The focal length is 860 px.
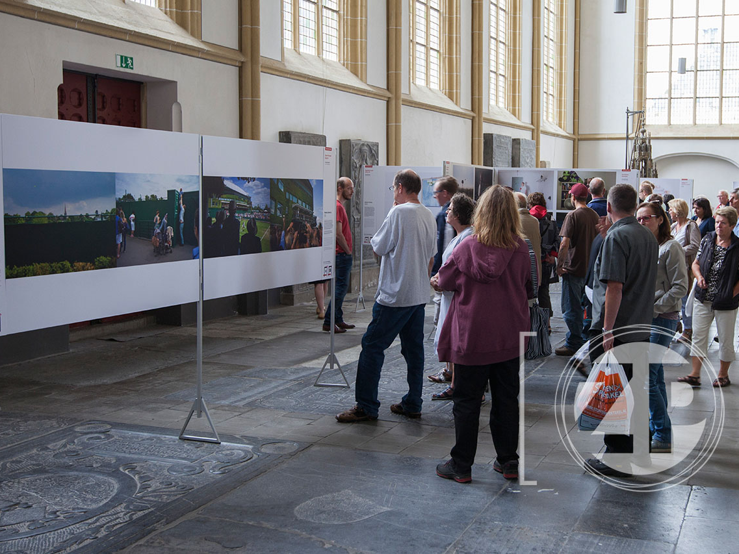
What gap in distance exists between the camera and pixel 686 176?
30.1 metres

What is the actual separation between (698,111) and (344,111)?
1950 centimetres

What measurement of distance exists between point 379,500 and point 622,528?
1.20m

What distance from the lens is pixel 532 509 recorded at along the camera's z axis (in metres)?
4.29

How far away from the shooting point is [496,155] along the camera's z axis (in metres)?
21.4

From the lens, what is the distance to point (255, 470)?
4912mm

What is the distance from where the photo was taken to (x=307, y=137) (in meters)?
13.0

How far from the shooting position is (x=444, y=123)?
18.9m

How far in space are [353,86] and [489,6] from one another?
839 centimetres

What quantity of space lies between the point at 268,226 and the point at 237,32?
5.98m

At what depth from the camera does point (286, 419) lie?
6080mm

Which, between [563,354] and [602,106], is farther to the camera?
[602,106]

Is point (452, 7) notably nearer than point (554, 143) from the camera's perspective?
Yes

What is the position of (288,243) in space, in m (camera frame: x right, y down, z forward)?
(-0.64, -0.27, 6.92)

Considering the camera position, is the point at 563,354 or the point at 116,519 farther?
the point at 563,354

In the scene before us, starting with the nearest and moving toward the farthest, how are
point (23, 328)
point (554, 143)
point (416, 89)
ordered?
point (23, 328) → point (416, 89) → point (554, 143)

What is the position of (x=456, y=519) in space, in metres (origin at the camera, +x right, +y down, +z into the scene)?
(0.42, 1.17, 4.15)

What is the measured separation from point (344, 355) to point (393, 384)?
1482 mm

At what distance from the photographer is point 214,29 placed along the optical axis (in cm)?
1121

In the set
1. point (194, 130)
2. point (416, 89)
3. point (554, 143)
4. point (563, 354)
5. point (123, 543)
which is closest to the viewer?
point (123, 543)

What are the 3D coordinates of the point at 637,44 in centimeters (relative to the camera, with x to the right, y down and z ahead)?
(936, -811, 3003)

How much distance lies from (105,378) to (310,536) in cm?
400

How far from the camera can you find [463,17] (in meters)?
19.9
